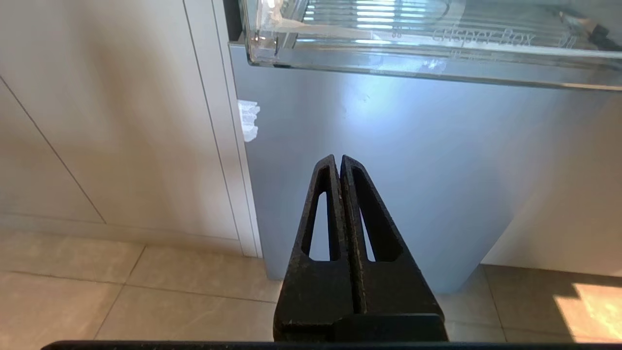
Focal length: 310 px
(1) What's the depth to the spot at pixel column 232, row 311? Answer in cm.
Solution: Close to 98 centimetres.
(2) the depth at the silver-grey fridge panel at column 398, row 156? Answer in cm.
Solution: Roughly 62 centimetres from the viewpoint.
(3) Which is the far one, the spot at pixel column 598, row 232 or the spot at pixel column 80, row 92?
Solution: The spot at pixel column 598, row 232, I'd say.
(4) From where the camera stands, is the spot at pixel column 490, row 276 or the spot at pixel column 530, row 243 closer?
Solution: That's the spot at pixel column 530, row 243.
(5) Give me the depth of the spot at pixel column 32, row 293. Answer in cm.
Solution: That's 99 centimetres.
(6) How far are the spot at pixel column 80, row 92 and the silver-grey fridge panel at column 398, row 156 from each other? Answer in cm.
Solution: Looks like 69 centimetres.
